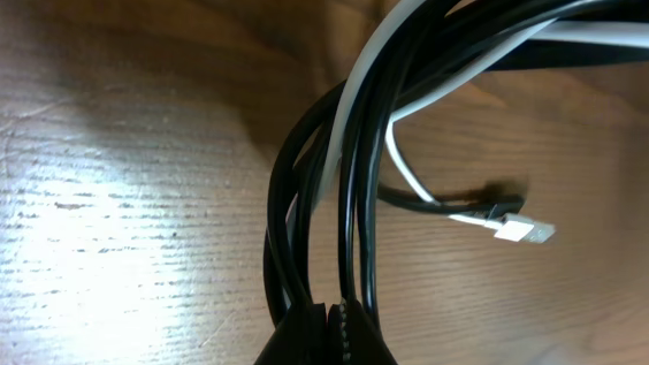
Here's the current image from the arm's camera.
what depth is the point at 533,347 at About 0.299 m from the camera.
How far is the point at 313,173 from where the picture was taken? 0.103 m, roughly.
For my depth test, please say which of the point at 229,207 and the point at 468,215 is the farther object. The point at 468,215, I'd say.
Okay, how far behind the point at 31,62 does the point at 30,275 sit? 0.021 m more distance.
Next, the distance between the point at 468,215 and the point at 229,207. That's roughly 0.119 m.
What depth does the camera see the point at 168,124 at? About 0.111 m.
